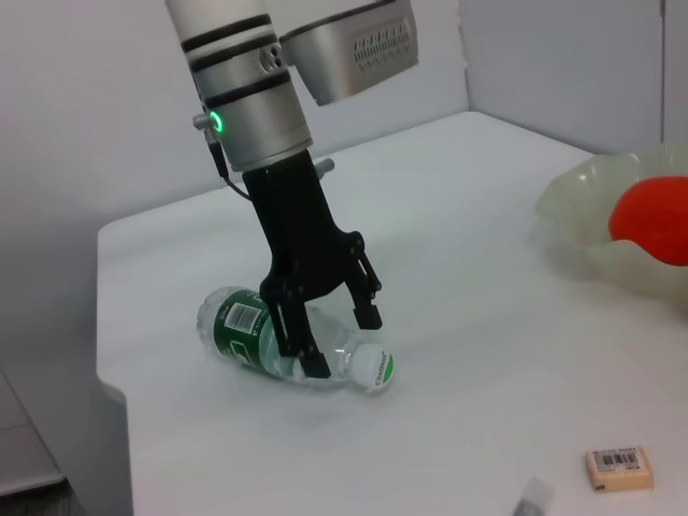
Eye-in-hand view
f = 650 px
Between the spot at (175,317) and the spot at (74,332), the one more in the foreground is the spot at (175,317).
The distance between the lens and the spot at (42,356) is 97.5 cm.
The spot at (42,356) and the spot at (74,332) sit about 6.0 cm from each other.
